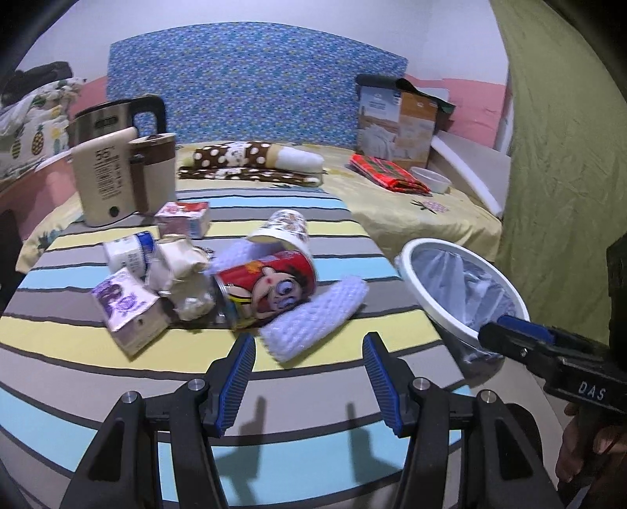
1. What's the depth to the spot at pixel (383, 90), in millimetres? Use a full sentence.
The camera is separated from the spot at pixel (383, 90) by 976 mm.
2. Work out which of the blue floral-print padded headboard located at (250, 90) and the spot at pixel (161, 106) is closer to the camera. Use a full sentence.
Checking the blue floral-print padded headboard located at (250, 90) against the spot at pixel (161, 106), the one with less depth is the spot at pixel (161, 106).
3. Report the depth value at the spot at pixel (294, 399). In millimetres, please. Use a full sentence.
From the viewpoint of this photo, the spot at pixel (294, 399) is 158 mm away.
